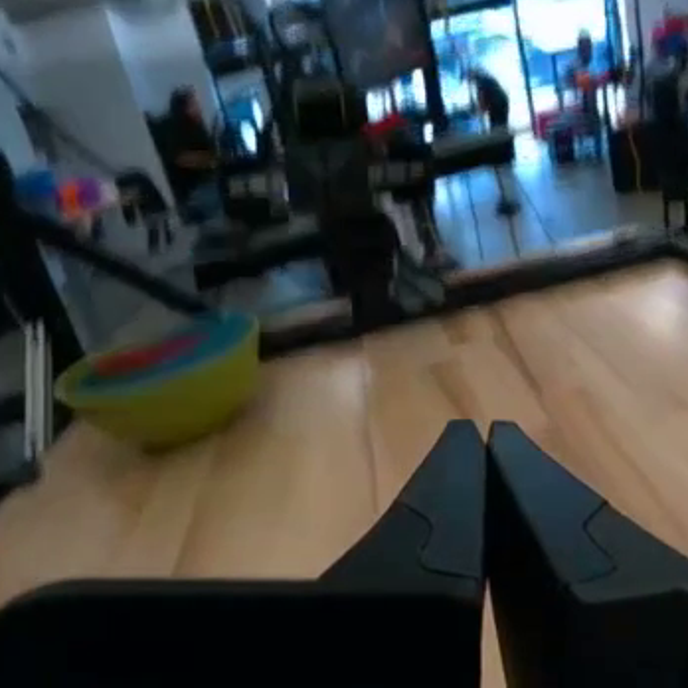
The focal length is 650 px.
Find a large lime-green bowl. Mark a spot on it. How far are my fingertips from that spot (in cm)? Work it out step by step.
Where the fingertips would meet: at (482, 445), depth ≈ 10.9 cm
Large lime-green bowl: at (163, 400), depth ≈ 53.5 cm
Ahead = object depth − fingertip depth = 53.5 − 10.9 = 42.6 cm
Right of the fingertips ≈ -22.5 cm
Down from the fingertips ≈ 3.5 cm
Total distance = √(ahead² + right² + down²) = √(42.6² + (-22.5)² + 3.5²) = 48.3 cm
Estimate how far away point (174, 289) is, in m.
0.75
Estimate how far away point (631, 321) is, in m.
0.63
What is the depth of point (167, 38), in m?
4.49
